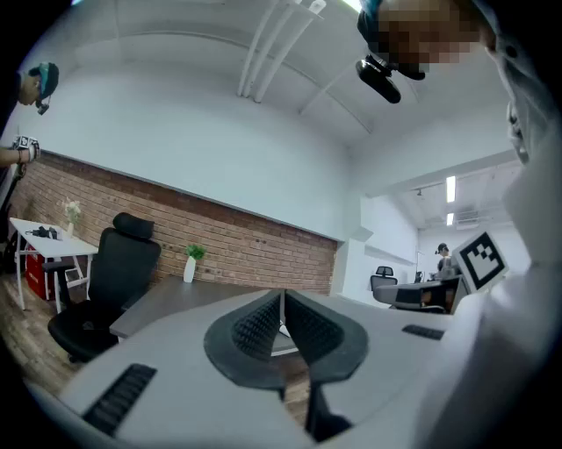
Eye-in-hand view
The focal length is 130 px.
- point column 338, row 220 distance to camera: 1.67 m
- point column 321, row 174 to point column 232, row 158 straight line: 1.11 m
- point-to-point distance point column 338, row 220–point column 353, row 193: 0.52 m
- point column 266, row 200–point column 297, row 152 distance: 0.78 m
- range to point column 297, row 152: 1.48 m
